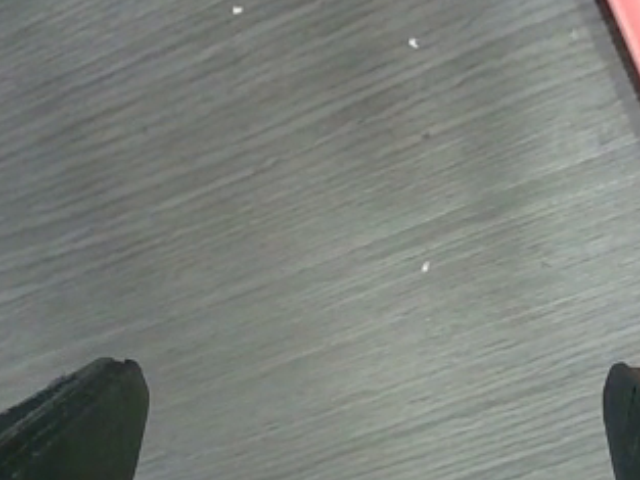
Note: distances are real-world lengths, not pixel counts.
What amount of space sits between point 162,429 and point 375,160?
5.03 inches

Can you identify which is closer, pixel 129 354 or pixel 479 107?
pixel 479 107

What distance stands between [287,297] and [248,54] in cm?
8.1

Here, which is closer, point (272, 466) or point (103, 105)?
point (103, 105)

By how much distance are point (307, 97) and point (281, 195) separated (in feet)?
0.11

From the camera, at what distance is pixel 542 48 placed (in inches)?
9.64

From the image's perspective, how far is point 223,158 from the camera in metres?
0.27

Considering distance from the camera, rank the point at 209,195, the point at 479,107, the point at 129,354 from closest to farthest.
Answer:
the point at 479,107 → the point at 209,195 → the point at 129,354

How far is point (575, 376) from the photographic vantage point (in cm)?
27.1

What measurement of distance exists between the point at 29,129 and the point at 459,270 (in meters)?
0.15

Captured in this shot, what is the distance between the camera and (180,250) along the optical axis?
27.9 cm

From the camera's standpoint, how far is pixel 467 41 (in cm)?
24.8

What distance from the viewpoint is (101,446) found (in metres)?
0.13

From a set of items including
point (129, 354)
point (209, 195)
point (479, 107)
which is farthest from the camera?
point (129, 354)

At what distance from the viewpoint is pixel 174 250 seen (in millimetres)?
280

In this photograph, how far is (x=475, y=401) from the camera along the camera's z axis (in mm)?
278

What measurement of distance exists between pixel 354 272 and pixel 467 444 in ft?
0.25

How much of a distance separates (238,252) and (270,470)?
8.5 cm

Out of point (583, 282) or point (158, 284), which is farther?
point (158, 284)

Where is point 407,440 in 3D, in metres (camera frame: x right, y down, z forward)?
(0.032, 0.072, 0.286)

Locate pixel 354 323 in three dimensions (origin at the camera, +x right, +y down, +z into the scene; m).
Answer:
(0.012, 0.029, 0.277)

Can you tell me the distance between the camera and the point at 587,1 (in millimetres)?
239

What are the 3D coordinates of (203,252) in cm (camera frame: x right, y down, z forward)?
(-3.9, 0.4, 27.8)
